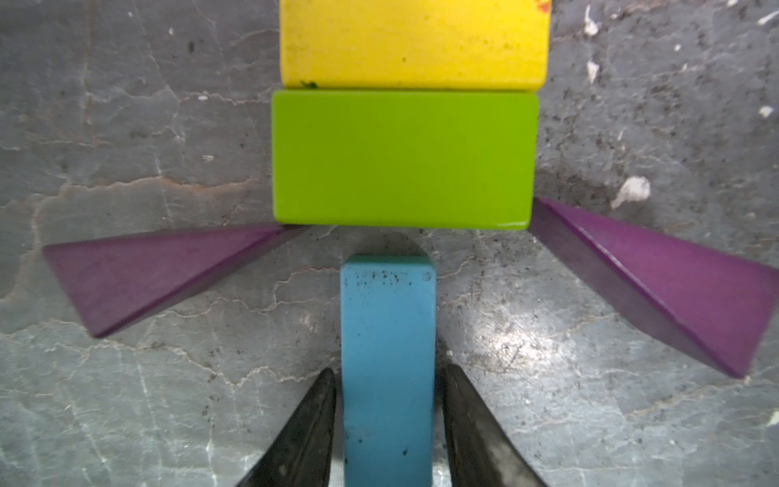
**The yellow brick @ (413, 42), left or right of the fingertips, and how much, in millimetres?**
Right: 5 mm

**How far are you from the light-blue bar @ (387, 311)? Measure from the fingertips.
Options: 19 mm | 32 mm**
32 mm

**Up or down, and how much, to bring the fingers in line with the yellow brick @ (413, 42) in the wrist camera picture?
Options: down: 96 mm | up: 96 mm**
up: 96 mm

**Along the viewing direction, how far away is the yellow brick @ (413, 42)?
Options: 111 mm | 206 mm | 32 mm | 59 mm**
59 mm

